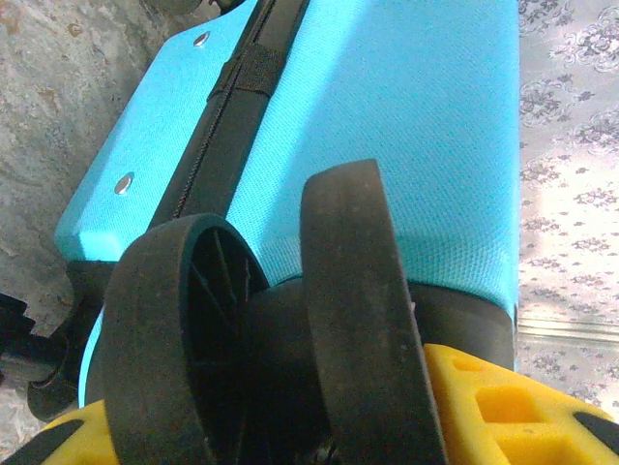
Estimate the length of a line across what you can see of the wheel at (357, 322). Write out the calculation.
True span: about 1.5 cm
Endpoints: (311, 333), (412, 310)
Span in pixels = sqrt((412 - 311)^2 + (333 - 310)^2) = 104 px
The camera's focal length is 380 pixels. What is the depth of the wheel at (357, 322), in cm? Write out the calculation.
Depth = focal length * true span / span in pixels = 380 * 1.5 / 104 = 5.5 cm
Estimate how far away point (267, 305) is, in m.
0.09
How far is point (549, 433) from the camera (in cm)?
5.8
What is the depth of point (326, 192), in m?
0.07
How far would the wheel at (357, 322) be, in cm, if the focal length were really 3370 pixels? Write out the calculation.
Depth = focal length * true span / span in pixels = 3370 * 1.5 / 104 = 48.6 cm
